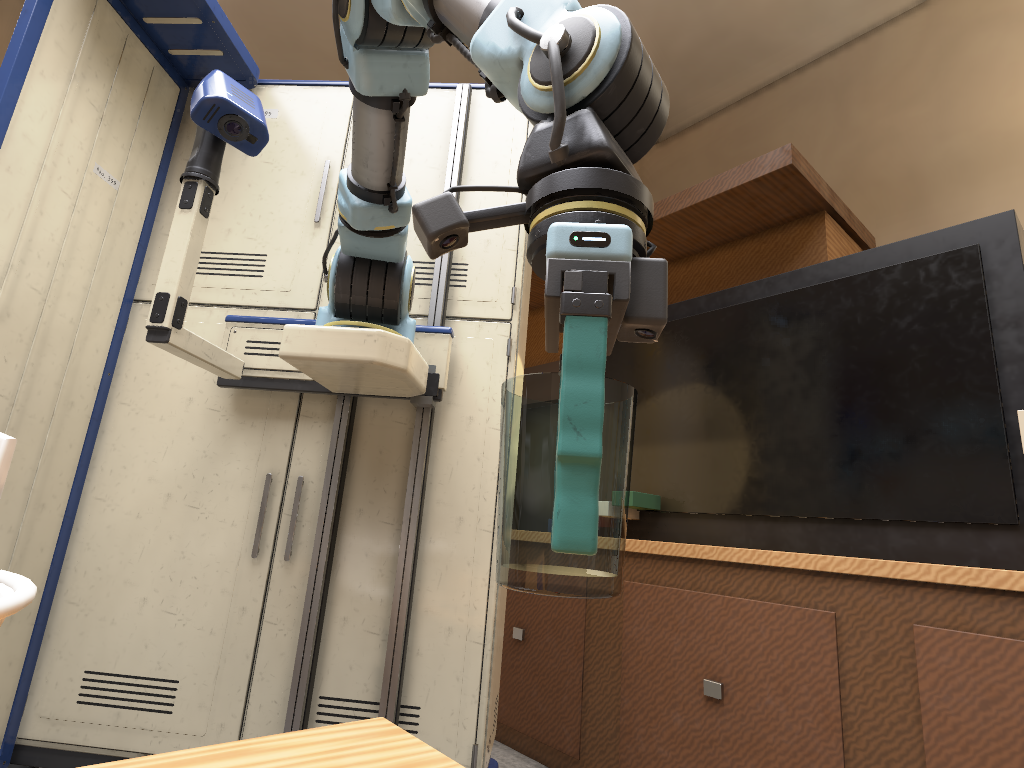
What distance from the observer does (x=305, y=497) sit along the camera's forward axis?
0.954 metres

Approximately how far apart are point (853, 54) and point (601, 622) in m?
2.147

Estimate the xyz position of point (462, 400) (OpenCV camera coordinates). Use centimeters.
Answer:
(-8.6, 2.9, 98.0)

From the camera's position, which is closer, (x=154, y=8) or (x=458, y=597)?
(x=458, y=597)

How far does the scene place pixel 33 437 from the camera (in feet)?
2.902

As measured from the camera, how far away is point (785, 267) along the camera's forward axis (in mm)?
1564

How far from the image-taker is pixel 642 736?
125.6cm

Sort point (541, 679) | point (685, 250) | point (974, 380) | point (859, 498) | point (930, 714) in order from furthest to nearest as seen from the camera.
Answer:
point (685, 250), point (541, 679), point (859, 498), point (974, 380), point (930, 714)

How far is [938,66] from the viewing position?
1805 mm

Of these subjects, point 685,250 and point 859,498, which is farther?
point 685,250

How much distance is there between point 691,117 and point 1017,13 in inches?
42.52

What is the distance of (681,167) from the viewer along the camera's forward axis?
251.6 cm

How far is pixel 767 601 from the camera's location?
112.7 cm

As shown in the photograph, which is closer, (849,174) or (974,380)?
(974,380)

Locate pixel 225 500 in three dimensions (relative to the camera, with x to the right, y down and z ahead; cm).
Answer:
(-49.0, 19.9, 96.0)

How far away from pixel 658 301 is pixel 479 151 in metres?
0.941

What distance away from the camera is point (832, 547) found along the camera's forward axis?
1.231m

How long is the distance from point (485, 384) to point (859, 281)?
0.940 metres

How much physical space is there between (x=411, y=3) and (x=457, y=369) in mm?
622

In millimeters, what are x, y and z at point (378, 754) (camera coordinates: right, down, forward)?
(-106, 293, 444)

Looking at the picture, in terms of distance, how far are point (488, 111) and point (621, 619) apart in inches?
46.90

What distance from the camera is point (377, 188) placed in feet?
2.315

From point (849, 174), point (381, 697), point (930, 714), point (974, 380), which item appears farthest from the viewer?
point (849, 174)
